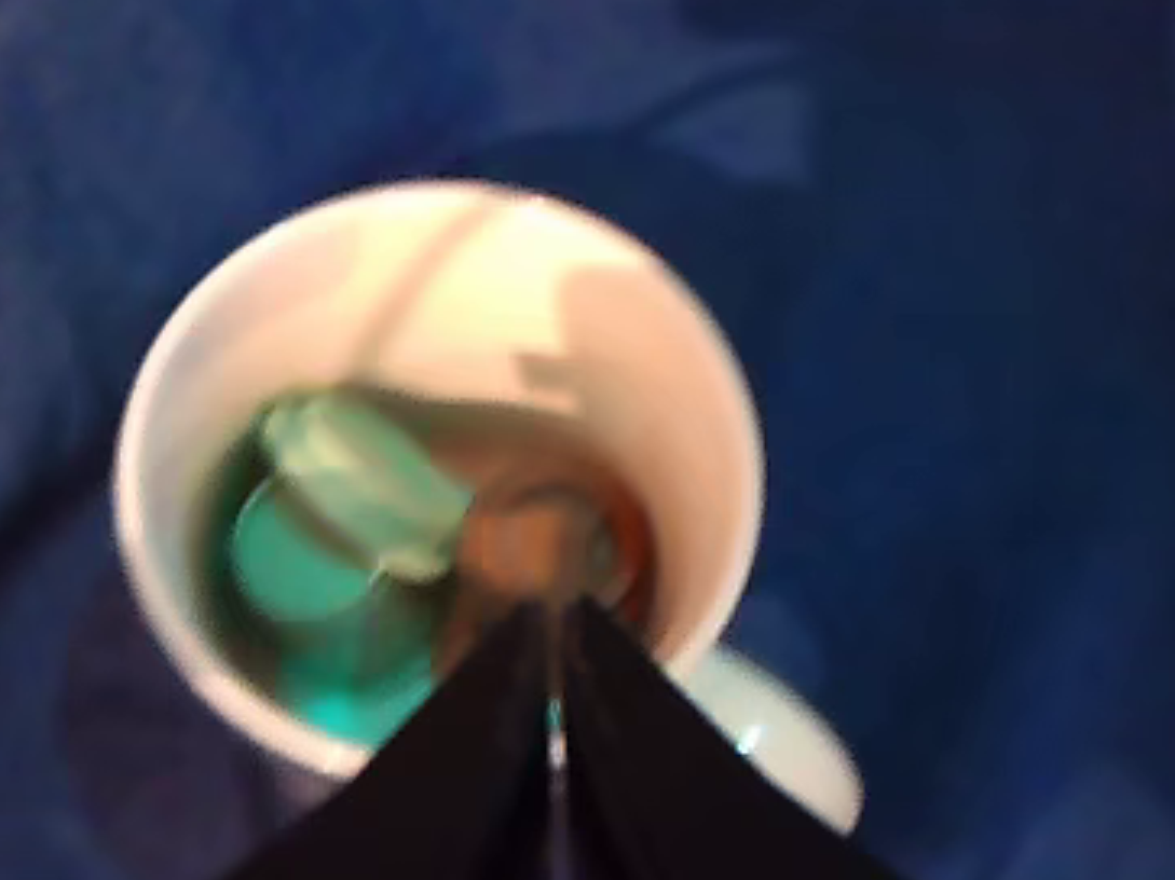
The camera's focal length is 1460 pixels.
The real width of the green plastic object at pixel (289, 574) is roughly 14 mm.
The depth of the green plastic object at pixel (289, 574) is 205 mm.
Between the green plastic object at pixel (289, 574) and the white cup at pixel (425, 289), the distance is 45 mm.
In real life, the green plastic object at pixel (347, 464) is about 34 mm long.
